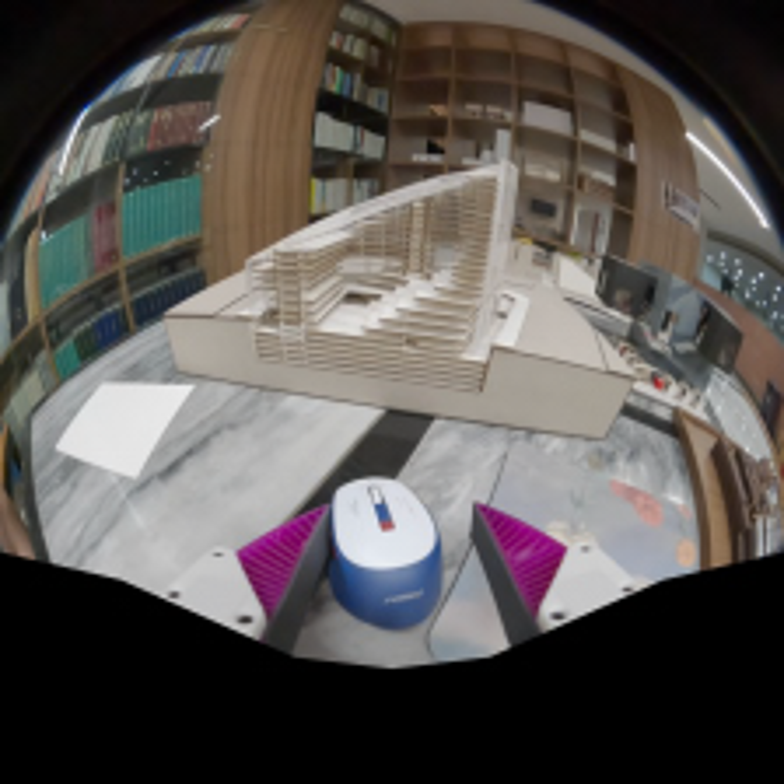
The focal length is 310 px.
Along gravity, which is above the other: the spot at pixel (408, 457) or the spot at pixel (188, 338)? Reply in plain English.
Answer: The spot at pixel (188, 338) is higher.
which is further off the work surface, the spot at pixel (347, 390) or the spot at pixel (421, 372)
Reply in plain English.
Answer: It's the spot at pixel (421, 372).
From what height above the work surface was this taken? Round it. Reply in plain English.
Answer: The camera is at 20 cm.
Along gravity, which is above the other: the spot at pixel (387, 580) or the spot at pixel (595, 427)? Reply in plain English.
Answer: The spot at pixel (387, 580) is higher.
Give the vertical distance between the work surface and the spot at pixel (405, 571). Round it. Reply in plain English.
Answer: Its height is 5 cm.
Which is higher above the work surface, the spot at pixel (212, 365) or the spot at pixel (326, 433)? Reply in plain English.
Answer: The spot at pixel (212, 365) is higher.
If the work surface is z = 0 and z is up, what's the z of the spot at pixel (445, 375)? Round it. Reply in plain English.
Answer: It's 5 cm up.
